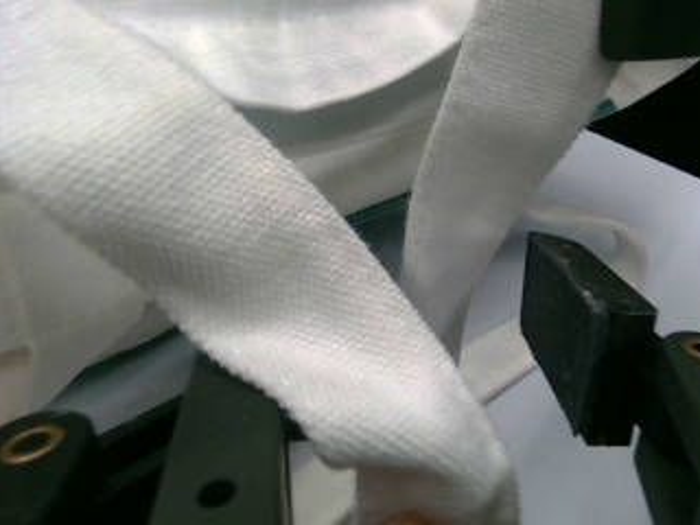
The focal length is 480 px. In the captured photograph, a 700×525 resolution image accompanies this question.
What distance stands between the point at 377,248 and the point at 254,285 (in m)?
0.152

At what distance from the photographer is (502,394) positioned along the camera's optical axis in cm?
17.5

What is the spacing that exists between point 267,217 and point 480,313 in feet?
0.483

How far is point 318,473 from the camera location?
159mm

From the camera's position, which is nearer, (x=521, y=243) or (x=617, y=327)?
(x=617, y=327)

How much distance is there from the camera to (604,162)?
286 millimetres

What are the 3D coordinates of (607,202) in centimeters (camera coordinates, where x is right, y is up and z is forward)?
(14.7, 3.4, 25.9)

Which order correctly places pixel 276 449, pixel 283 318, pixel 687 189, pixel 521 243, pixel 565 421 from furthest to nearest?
1. pixel 687 189
2. pixel 521 243
3. pixel 565 421
4. pixel 283 318
5. pixel 276 449

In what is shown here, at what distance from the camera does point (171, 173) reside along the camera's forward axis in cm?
7.4

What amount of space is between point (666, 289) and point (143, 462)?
0.760ft

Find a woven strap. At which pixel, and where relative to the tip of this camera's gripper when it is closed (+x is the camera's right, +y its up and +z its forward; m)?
(259, 296), offset (-0.035, 0.001, -0.030)

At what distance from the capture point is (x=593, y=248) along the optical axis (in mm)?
234

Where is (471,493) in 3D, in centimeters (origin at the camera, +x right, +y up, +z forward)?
(1.8, -3.5, 7.0)

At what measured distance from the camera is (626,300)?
7.3cm

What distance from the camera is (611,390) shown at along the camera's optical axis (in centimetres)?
7.3

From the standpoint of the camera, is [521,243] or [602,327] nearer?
[602,327]

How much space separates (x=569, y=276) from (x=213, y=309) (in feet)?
0.204

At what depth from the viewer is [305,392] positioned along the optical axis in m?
0.066
